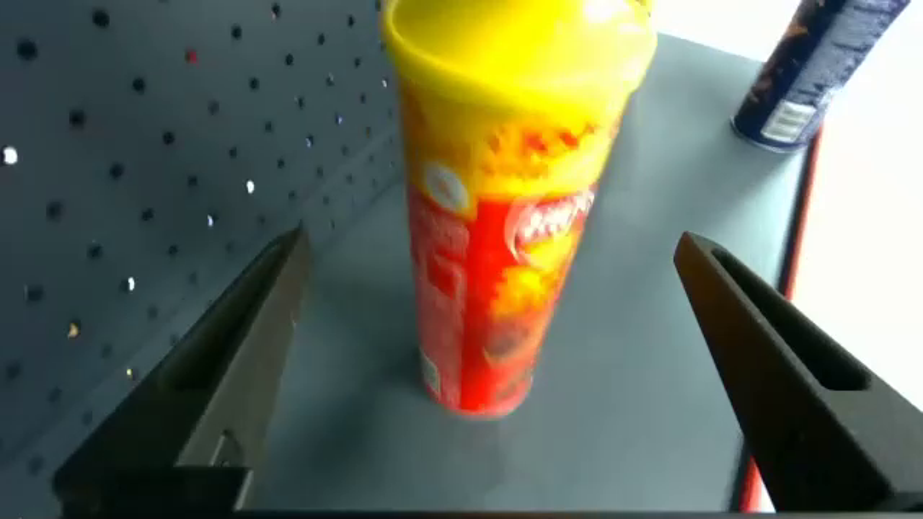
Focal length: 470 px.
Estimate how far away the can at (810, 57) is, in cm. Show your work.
Physical size ≈ 6.3 cm
Opposite edges: (783, 37), (846, 83)
Apparent size = √((846 - 783)² + (83 - 37)²) = 78 px
Distance = focal length × physical size / apparent size = 470 × 6.3 / 78 = 38.0 cm
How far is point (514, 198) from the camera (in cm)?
14.2
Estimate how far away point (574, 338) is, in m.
0.30
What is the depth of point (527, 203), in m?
0.14
